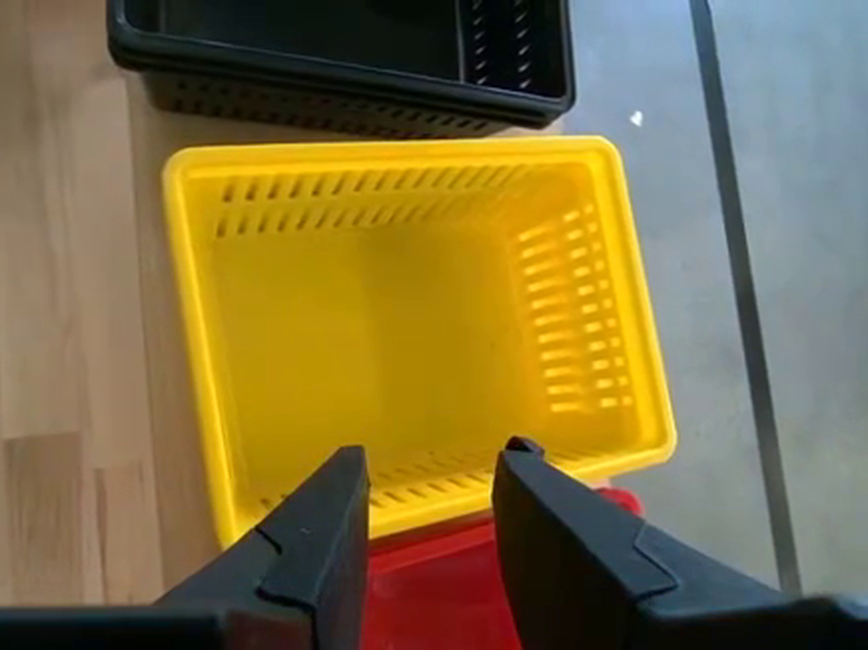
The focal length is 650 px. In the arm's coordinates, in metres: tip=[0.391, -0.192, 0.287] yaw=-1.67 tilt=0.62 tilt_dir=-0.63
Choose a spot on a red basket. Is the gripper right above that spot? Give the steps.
Red basket: pixel (422, 587)
Going straight down, the gripper lands at: (267, 469)
Gap right in the image ≈ 0.062 m
Gap up in the image ≈ -0.046 m
Image right, in the arm's axes = (cos(yaw), sin(yaw)) = (cos(-1.67), sin(-1.67)) = (-0.099, -0.995)
Image up, in the arm's axes = (-sin(yaw), cos(yaw)) = (0.995, -0.099)
Move = gap right · image right + gap up · image up = 0.062 · (-0.099, -0.995) + (-0.046) · (0.995, -0.099) = (-0.052, -0.057) m
Target = tip + move = (0.391, -0.192) + (-0.052, -0.057) = (0.339, -0.249) m
Length of the move = √((-0.052)² + (-0.057)²) = 0.077 m
Lined up (within 0.02 m)? 0.077 ≥ 0.02, so no
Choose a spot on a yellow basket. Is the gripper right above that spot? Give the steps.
Yellow basket: pixel (402, 322)
Going straight down, the gripper lands at: (267, 469)
Gap right in the image ≈ 0.054 m
Gap up in the image ≈ 0.062 m
Image right, in the arm's axes = (cos(yaw), sin(yaw)) = (cos(-1.67), sin(-1.67)) = (-0.099, -0.995)
Image up, in the arm's axes = (-sin(yaw), cos(yaw)) = (0.995, -0.099)
Move = gap right · image right + gap up · image up = 0.054 · (-0.099, -0.995) + 0.062 · (0.995, -0.099) = (0.056, -0.060) m
Target = tip + move = (0.391, -0.192) + (0.056, -0.060) = (0.447, -0.252) m
Length of the move = √(0.056² + (-0.060)²) = 0.082 m
Lined up (within 0.02 m)? 0.082 ≥ 0.02, so no
